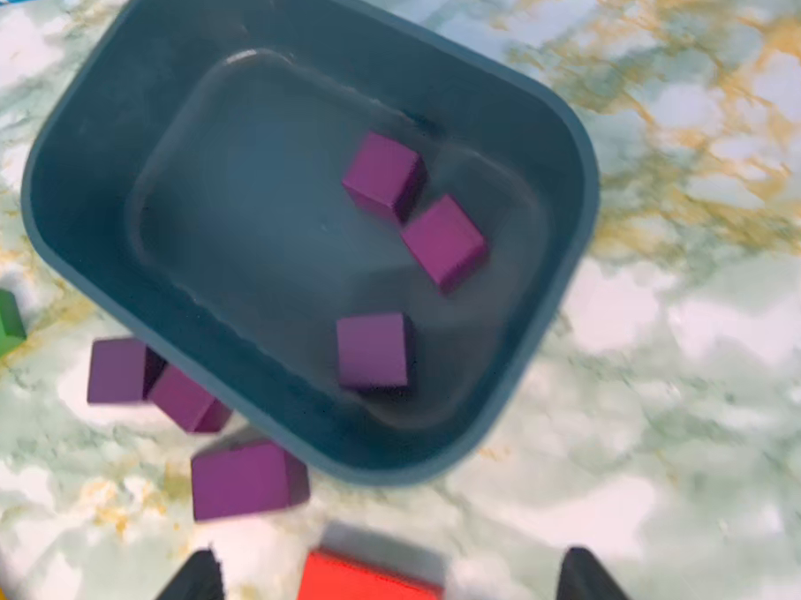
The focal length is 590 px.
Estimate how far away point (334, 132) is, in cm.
32.0
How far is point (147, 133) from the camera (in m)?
0.331
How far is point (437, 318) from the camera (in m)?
0.284
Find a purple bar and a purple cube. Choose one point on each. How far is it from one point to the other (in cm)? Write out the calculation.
Purple bar: pixel (249, 479), depth ~ 26.5 cm
Purple cube: pixel (384, 177), depth ~ 27.8 cm
Difference across the image ~ 14.1 cm
Depth difference = 27.8 - 26.5 = 1.3 cm
Distance = sqrt(difference across the image**2 + depth difference**2) = sqrt(14.1**2 + 1.3**2) = 14.2 cm
